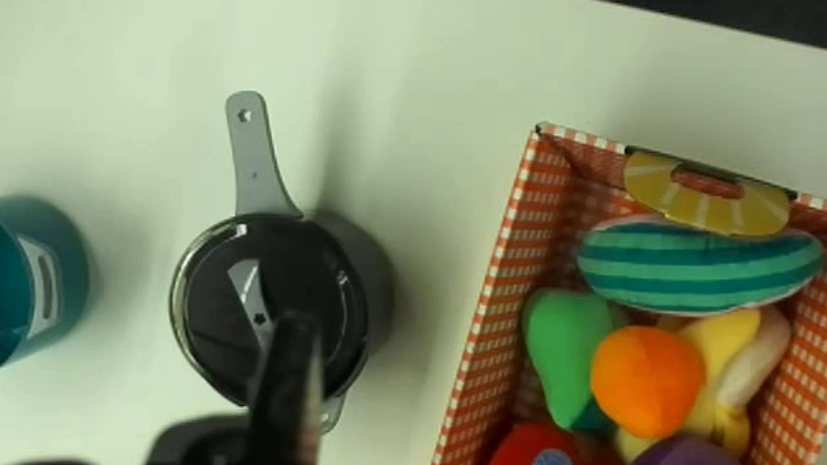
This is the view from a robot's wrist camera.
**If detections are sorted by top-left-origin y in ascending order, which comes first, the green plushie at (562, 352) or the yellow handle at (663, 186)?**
the yellow handle

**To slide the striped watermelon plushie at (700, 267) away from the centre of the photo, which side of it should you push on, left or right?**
left

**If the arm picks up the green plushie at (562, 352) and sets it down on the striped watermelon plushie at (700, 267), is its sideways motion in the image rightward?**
yes

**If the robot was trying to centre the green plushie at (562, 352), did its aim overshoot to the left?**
yes

